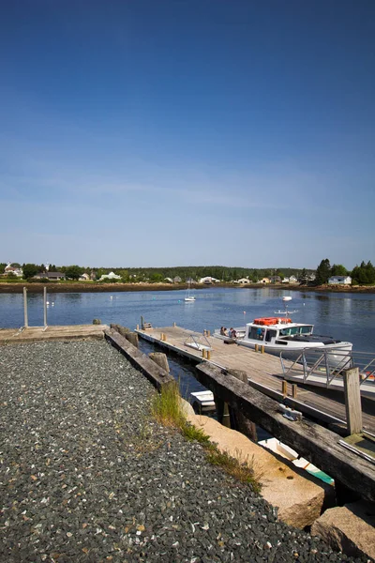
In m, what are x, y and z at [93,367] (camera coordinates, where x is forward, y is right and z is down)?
(10.29, -2.78, 2.53)

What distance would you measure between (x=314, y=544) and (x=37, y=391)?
20.9 ft

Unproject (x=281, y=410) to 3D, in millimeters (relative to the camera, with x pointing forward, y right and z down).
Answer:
(5535, 1494, 2044)

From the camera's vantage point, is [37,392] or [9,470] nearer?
[9,470]

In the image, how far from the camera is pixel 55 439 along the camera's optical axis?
548 cm

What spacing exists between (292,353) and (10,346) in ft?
47.5

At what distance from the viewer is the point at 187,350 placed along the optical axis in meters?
24.3

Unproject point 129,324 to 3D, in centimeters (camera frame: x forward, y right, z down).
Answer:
(4791, -791, 585)

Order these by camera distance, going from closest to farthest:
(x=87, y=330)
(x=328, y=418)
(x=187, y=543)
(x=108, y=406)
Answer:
(x=187, y=543)
(x=108, y=406)
(x=328, y=418)
(x=87, y=330)

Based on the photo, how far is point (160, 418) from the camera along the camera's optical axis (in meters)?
6.26

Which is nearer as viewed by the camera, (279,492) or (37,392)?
(279,492)

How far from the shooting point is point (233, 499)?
413cm

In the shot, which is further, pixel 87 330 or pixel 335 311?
pixel 335 311

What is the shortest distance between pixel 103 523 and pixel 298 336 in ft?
64.7

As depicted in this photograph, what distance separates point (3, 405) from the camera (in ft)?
23.0

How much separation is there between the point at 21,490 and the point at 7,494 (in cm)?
15

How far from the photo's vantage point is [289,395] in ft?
44.1

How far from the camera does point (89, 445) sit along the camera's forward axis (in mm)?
5305

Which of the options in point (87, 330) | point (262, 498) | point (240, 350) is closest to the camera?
point (262, 498)

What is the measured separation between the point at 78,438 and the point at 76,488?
1361 millimetres

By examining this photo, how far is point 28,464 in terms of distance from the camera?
4738 mm

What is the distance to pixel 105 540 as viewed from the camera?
3430 mm

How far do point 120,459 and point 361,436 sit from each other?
14.0 feet
